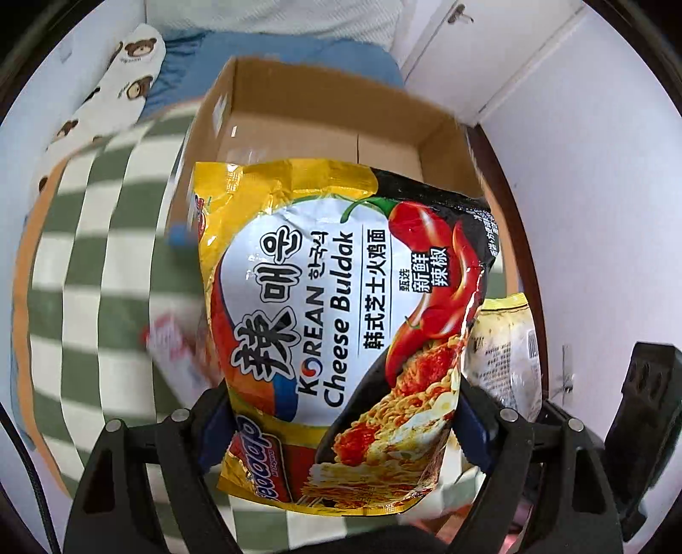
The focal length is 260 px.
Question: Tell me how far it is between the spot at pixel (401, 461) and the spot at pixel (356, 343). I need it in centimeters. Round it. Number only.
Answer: 5

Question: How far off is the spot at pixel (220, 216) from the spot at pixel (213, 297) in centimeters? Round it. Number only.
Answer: 3

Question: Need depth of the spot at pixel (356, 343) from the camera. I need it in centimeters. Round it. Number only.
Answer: 8

